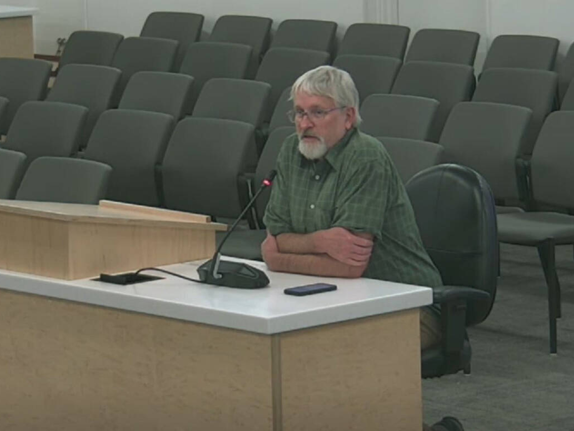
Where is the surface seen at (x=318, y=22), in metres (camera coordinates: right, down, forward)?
(0.19, -1.15, 14.95)

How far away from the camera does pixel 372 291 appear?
5.98 meters

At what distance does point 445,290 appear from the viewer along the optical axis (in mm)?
6744

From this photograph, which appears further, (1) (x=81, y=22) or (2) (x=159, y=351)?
(1) (x=81, y=22)

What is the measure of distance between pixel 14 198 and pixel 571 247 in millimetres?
3363

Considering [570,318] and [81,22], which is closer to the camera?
[570,318]

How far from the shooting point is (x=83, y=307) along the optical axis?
6.13 meters

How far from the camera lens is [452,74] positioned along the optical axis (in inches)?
495

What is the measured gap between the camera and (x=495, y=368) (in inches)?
344

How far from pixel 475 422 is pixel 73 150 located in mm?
4337

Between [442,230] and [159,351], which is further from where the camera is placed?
[442,230]

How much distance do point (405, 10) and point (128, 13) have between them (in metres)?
3.36

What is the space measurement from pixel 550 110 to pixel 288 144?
5.49 metres

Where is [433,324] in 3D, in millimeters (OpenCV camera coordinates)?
(402, 299, 6843)

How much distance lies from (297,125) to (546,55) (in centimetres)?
660

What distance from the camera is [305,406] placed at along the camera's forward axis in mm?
5594

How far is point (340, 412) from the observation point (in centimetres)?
574

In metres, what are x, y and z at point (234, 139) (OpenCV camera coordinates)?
(-0.23, -0.33, 10.72)

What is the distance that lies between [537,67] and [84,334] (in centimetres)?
725

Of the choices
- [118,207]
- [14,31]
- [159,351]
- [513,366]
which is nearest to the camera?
[159,351]

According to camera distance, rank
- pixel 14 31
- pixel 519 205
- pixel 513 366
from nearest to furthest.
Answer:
pixel 513 366
pixel 519 205
pixel 14 31

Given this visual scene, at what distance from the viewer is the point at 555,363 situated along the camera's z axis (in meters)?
8.82

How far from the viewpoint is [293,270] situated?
6.55m
